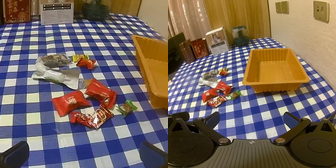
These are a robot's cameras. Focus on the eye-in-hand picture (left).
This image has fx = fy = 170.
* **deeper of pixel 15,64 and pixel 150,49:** pixel 150,49
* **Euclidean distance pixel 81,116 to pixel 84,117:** 0.7 cm
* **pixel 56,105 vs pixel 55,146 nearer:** pixel 55,146
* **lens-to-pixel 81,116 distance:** 30.9 cm
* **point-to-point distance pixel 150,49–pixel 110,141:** 35.3 cm
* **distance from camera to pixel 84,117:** 30.8 cm
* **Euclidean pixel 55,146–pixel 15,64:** 26.9 cm
